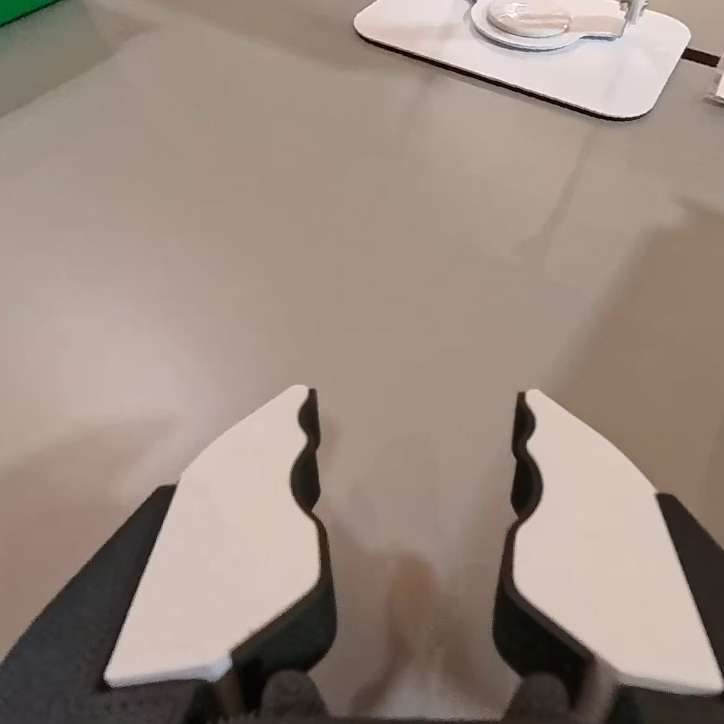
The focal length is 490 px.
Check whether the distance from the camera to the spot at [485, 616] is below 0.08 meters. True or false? false
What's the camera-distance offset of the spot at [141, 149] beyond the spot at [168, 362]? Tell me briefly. Roughly 0.094 meters farther from the camera.
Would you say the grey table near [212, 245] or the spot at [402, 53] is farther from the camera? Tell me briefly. That's the spot at [402, 53].
